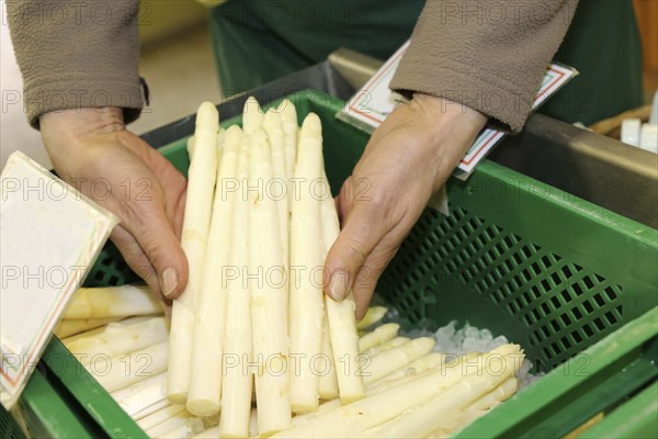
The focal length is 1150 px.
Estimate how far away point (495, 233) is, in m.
0.899
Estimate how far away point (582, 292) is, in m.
0.841
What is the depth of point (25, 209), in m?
0.742
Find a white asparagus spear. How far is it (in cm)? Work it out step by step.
Position in the image: (267, 296)
Edge pixels: (258, 130), (275, 430)
Size in the image = sqrt((275 - 258)^2 + (430 - 130)^2) = 300 px
True size: about 21.0 cm
Depth = focal length * true size / size in the image = 1150 * 21.0 / 300 = 80.5 cm
